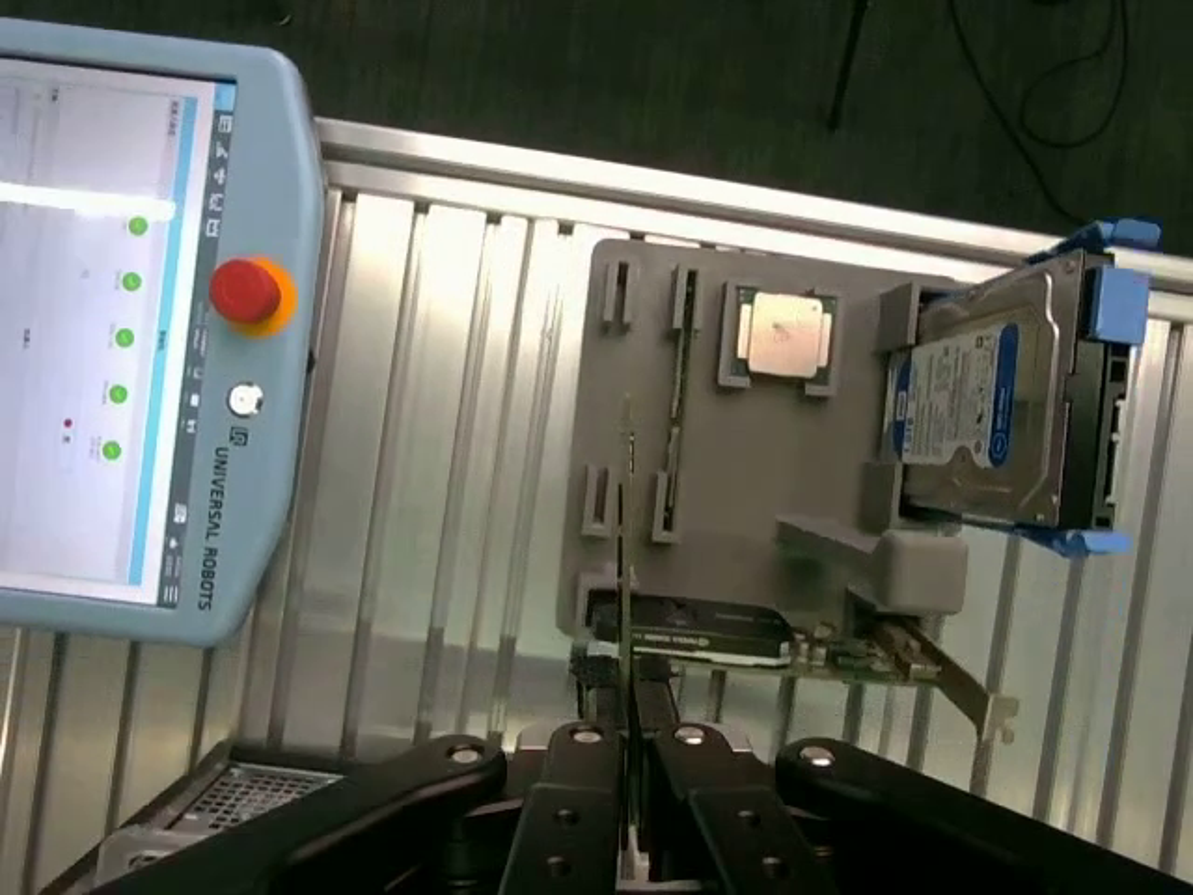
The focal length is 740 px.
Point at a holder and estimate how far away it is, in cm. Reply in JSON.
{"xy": [746, 506], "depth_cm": 40.0}
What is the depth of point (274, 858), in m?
0.076
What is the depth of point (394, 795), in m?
0.089
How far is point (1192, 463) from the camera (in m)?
0.426
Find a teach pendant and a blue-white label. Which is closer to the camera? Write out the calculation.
Teach pendant: pixel (112, 317), depth ≈ 36.0 cm
Blue-white label: pixel (1007, 392), depth ≈ 28.9 cm
Comparison: 28.9 < 36.0
Closer: blue-white label
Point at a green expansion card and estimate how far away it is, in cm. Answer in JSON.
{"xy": [746, 644], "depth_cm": 32.8}
